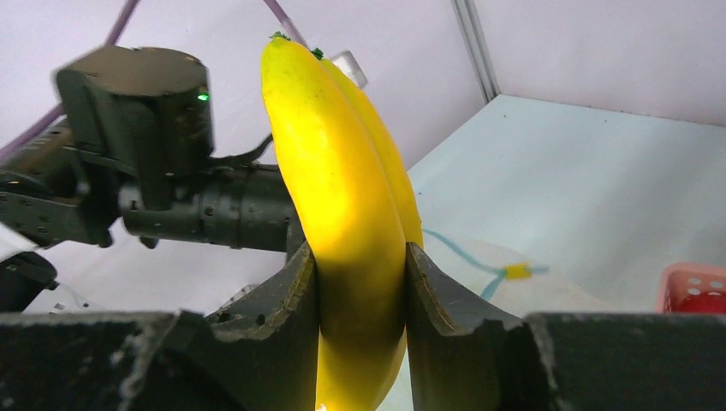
the depth at the spot at x=110, y=276?
65.1 centimeters
the depth at the spot at x=326, y=49?
68.1 centimeters
the depth at the spot at x=501, y=120?
79.1 centimeters
the depth at the spot at x=65, y=267?
61.6 centimeters
